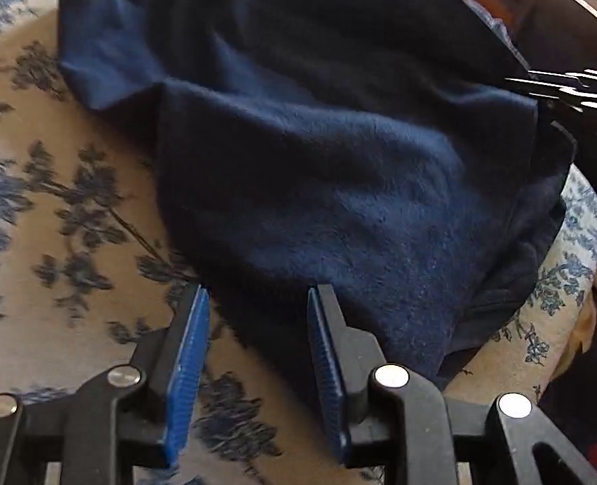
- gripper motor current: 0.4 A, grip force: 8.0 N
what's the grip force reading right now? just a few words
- it's 8.0 N
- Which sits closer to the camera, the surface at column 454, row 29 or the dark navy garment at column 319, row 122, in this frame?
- the dark navy garment at column 319, row 122
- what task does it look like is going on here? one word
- folding
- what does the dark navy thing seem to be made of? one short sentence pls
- it seems to be made of soft fabric.
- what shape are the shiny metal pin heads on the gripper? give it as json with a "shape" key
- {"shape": "round"}
